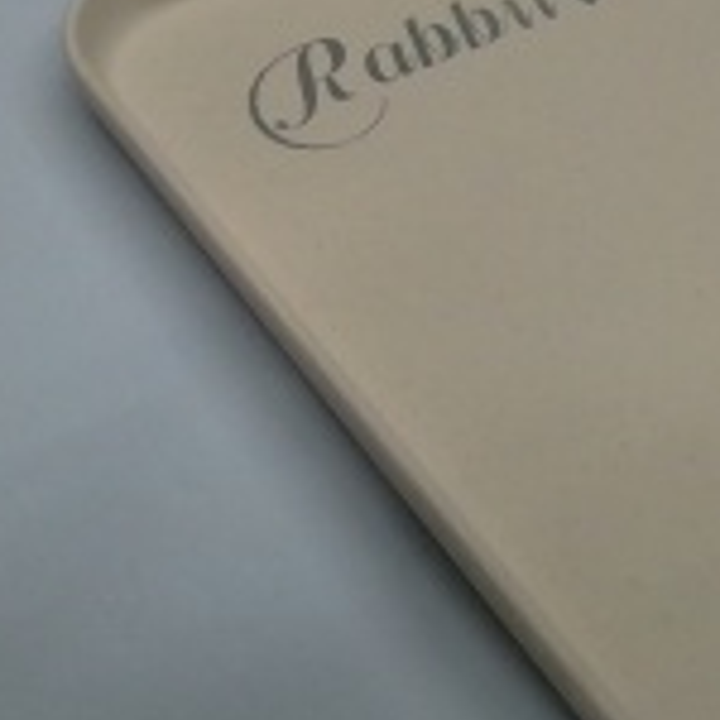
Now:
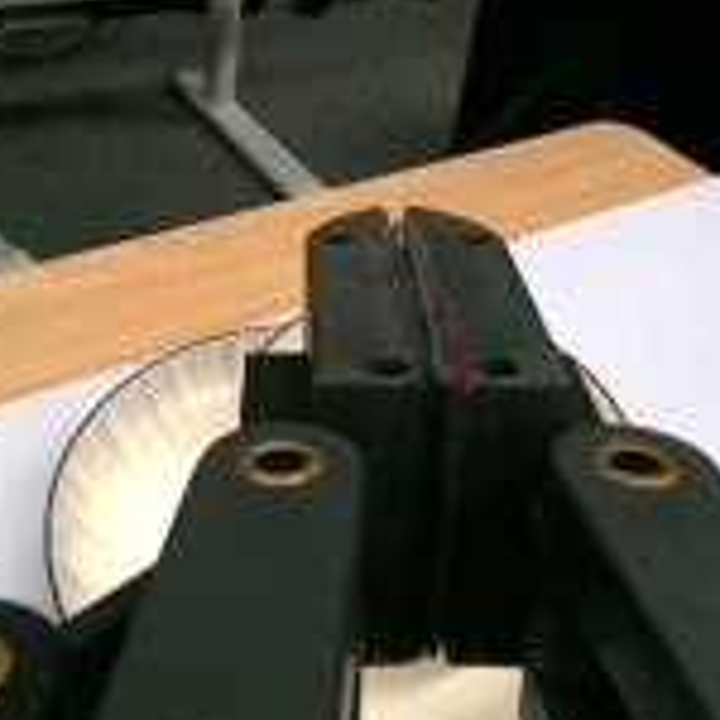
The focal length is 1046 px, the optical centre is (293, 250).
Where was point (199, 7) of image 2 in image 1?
out of view
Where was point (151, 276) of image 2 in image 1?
out of view
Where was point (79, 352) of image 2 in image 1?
out of view
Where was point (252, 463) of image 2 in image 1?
on the gripper
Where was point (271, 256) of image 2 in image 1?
out of view
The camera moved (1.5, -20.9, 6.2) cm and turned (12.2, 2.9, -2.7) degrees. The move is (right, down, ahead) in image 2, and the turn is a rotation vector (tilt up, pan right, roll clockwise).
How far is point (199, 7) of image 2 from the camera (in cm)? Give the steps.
Same point in image 1: out of view, so can't triangulate
Estimated depth ≈ 226.4 cm
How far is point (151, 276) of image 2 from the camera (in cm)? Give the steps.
Same point in image 1: out of view, so can't triangulate
Estimated depth ≈ 49.1 cm
